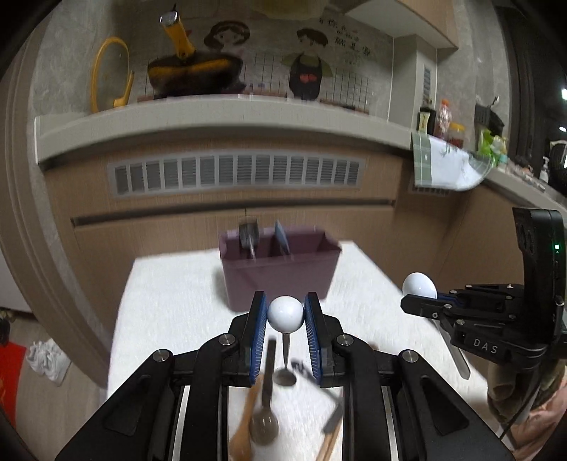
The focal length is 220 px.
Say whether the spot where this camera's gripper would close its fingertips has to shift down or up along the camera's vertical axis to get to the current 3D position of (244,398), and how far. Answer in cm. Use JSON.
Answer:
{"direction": "down", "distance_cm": 15.9}

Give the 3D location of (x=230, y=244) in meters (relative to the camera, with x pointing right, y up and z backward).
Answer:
(-0.086, -0.008, -0.344)

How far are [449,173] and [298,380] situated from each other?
701mm

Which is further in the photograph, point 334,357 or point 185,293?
point 185,293

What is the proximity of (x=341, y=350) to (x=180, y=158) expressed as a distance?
415 mm

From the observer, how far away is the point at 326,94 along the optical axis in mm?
874

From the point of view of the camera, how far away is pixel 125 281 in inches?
17.39

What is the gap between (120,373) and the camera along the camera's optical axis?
0.634 ft

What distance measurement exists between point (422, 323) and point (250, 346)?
0.39 m

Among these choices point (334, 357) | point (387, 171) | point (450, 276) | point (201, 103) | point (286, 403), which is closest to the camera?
point (334, 357)

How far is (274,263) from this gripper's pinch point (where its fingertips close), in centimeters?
16.9

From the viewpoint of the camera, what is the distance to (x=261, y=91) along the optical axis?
2.607 ft

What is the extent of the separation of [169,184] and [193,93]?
317 millimetres

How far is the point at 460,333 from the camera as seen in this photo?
111 millimetres

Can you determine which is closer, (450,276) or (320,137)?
(320,137)

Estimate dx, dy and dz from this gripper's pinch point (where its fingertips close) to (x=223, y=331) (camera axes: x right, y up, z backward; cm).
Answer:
(-9.3, -10.3, -17.0)

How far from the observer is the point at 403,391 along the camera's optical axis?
0.05 m

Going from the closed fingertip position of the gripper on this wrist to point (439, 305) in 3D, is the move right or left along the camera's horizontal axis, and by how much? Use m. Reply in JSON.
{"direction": "right", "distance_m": 0.138}

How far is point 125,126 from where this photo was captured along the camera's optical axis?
0.27 meters

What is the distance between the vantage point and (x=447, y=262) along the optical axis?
0.76m

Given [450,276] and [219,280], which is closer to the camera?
[219,280]

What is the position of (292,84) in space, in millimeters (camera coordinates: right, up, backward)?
(37, 706, -811)

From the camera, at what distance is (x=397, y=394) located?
52 millimetres

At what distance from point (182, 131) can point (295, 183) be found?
26.2 centimetres

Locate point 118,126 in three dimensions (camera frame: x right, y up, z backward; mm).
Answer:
(-299, 203, -267)

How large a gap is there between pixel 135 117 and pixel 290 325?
0.41 m

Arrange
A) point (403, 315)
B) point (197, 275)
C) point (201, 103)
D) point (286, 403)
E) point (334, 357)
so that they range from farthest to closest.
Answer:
point (197, 275) → point (403, 315) → point (201, 103) → point (286, 403) → point (334, 357)
